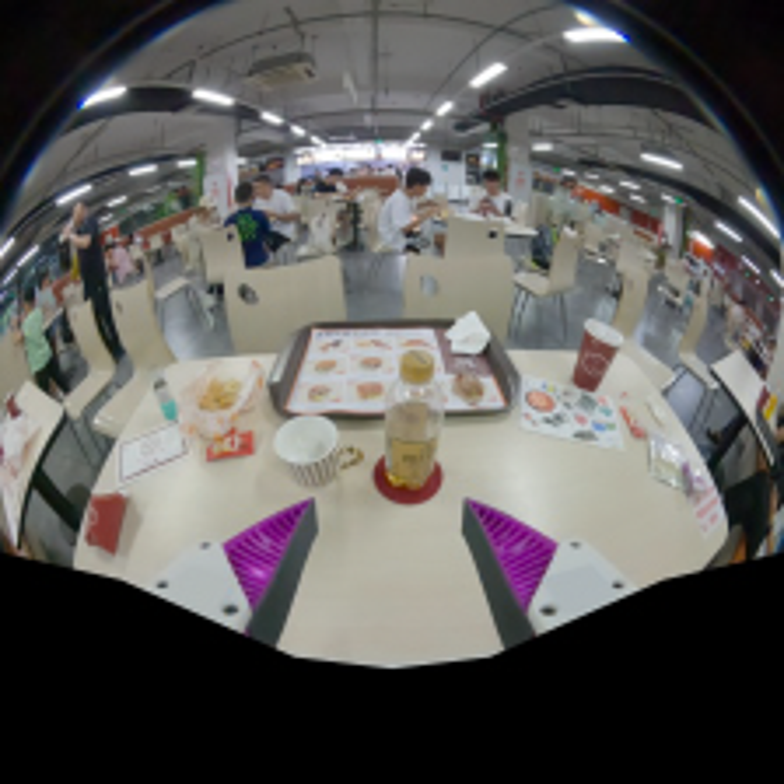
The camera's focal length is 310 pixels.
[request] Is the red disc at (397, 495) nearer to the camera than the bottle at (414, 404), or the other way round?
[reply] the bottle
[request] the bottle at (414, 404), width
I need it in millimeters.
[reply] around 54 mm
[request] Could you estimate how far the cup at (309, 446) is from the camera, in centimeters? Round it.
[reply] around 40 cm
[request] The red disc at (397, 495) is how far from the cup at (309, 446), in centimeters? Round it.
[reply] around 13 cm
